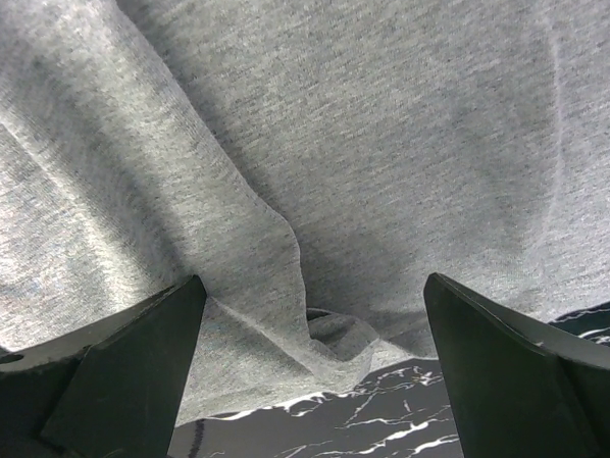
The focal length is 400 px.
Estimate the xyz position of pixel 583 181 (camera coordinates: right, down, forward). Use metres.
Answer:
(0.099, -0.017, 0.138)

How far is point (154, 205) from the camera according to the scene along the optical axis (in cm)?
12.5

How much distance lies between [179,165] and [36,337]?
0.290 ft

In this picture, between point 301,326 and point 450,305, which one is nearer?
point 450,305

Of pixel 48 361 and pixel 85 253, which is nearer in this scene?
pixel 48 361

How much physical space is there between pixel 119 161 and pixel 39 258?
1.75 inches

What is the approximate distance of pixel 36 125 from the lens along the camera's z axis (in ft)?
0.334

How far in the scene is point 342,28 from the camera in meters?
0.103

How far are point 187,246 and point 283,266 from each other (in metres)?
0.033

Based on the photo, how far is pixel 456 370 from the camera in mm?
113

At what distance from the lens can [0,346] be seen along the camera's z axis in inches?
6.13

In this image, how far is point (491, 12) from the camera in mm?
105

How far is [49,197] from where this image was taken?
4.65 inches

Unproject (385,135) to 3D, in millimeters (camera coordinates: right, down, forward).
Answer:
(25, -29, 122)

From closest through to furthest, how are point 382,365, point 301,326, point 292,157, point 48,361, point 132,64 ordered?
1. point 48,361
2. point 132,64
3. point 292,157
4. point 301,326
5. point 382,365

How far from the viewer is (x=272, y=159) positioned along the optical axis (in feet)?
0.402

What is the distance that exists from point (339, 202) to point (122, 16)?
79 millimetres

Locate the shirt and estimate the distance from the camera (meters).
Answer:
(320, 318), 0.158 meters
